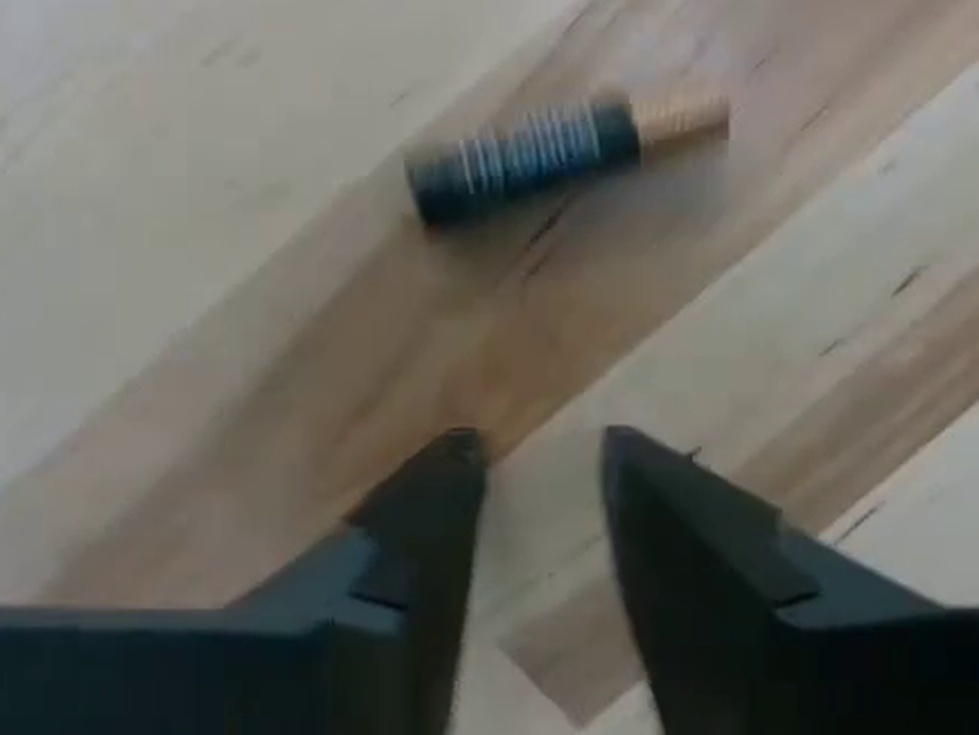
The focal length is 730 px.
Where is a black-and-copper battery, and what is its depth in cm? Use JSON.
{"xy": [472, 174], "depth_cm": 9.7}
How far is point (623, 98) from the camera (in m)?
0.100
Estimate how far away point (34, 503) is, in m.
0.100
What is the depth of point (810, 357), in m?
0.110
